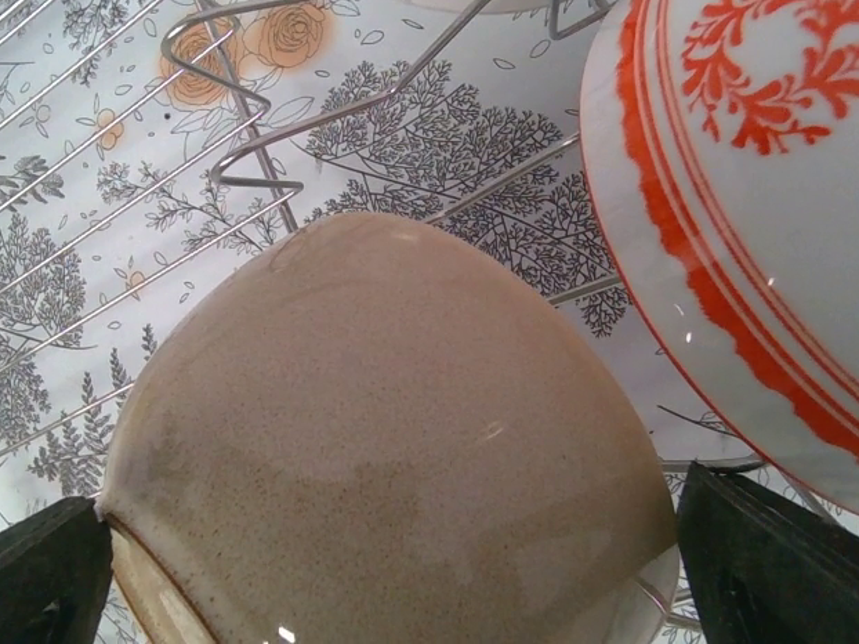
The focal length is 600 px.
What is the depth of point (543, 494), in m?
0.09
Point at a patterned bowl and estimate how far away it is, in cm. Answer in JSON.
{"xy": [801, 216], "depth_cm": 7.0}
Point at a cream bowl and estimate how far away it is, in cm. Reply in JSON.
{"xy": [387, 437], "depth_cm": 8.6}
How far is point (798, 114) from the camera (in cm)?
6.9
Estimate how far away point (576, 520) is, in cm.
8.6
